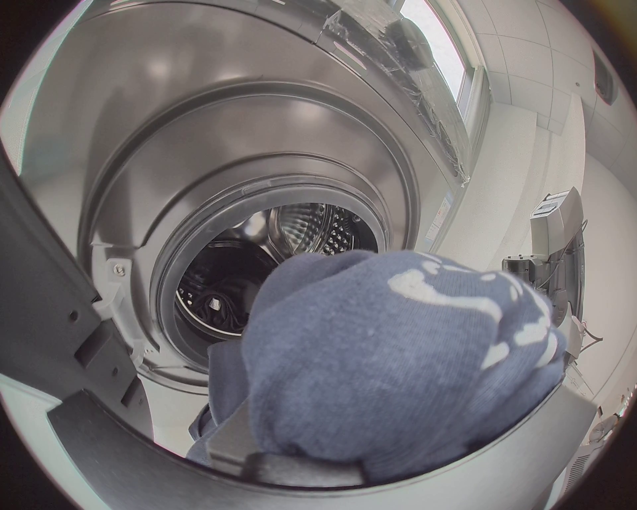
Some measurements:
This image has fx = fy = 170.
camera to the surface at column 217, row 129 longer than camera to the surface at column 418, row 115?
Answer:
no
Say how far the surface at column 212, row 162 is from the surface at column 240, row 179.
Answer:
2.3 centimetres
What depth would a depth sensor at the camera report for the surface at column 313, row 152?
Answer:
12.4 centimetres
How far does the surface at column 234, row 158 lie from the point of view of this shot?
Answer:
10.0 centimetres
Please report how much more distance separates the camera from the surface at column 364, row 231 than from the surface at column 240, row 179.
Answer:
12.5 centimetres
distance from camera to the surface at column 212, row 162?
Answer:
9.3 centimetres
